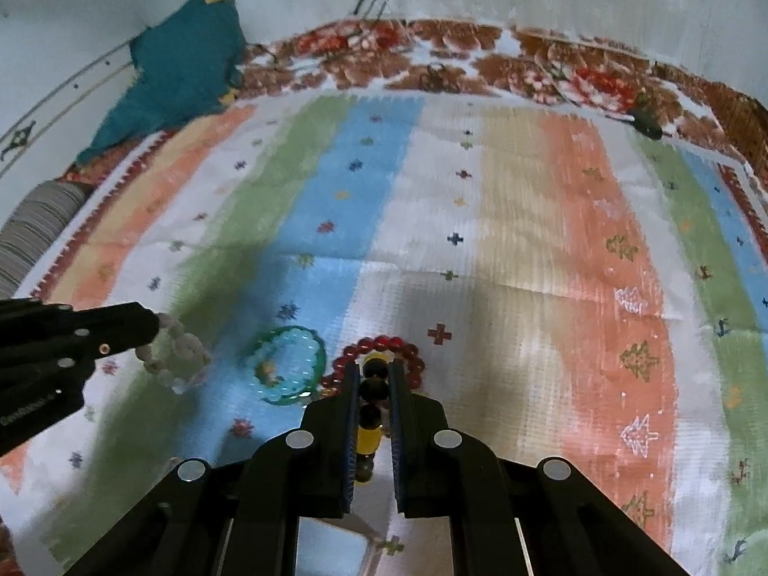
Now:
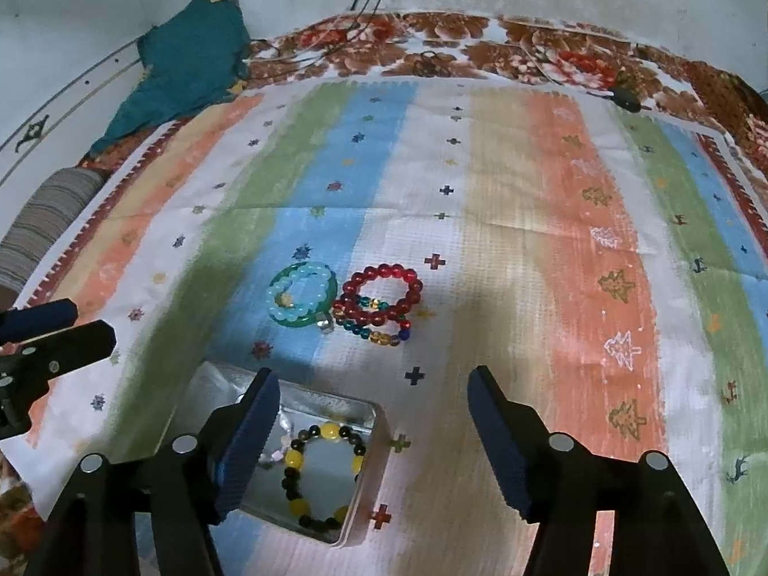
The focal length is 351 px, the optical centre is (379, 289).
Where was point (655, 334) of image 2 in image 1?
[675, 418]
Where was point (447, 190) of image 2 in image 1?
[455, 238]
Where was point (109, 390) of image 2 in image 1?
[86, 448]
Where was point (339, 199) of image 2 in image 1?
[331, 245]
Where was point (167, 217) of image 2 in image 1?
[144, 251]
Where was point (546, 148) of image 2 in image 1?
[567, 185]
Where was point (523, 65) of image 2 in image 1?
[538, 82]
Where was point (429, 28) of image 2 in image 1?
[436, 37]
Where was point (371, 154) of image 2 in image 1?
[369, 188]
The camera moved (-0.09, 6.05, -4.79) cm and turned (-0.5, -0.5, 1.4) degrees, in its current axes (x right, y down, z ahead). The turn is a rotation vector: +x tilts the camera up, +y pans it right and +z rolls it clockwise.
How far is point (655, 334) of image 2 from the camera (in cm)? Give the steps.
In image 1: (675, 418)
Lens distortion: too large to triangulate
Depth ≈ 25.6 cm
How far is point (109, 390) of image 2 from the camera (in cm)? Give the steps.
In image 1: (86, 448)
Lens distortion: too large to triangulate
Depth ≈ 28.8 cm
